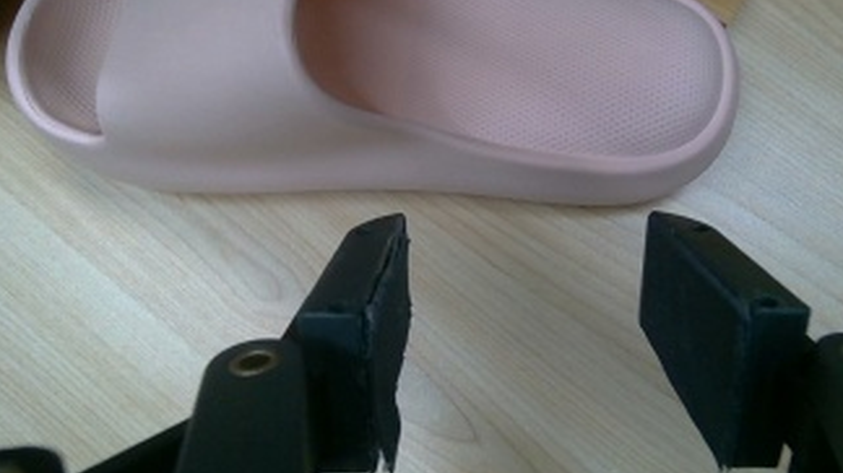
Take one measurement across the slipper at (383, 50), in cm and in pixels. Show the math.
True span ~ 25.1 cm
Edges: (11, 38), (734, 62)
Apparent span = sqrt((734 - 11)**2 + (62 - 38)**2) = 723 px
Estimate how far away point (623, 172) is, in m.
0.196
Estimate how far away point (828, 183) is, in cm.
21.9
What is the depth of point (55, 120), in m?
0.190
